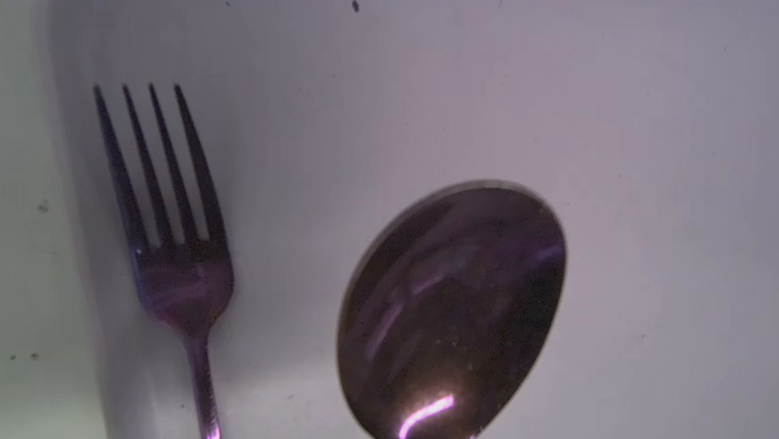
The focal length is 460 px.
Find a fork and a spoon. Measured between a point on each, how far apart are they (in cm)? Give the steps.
Fork: at (183, 270), depth ~ 12.4 cm
Spoon: at (465, 355), depth ~ 9.2 cm
Gap across the image ~ 7.4 cm
Depth gap = 12.4 - 9.2 = 3.2 cm
Straight-line distance = sqrt(gap across the image**2 + depth gap**2) = sqrt(7.4**2 + 3.2**2) = 8.1 cm
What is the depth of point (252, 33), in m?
0.126
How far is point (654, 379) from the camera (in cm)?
20.5
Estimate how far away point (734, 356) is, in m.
0.223
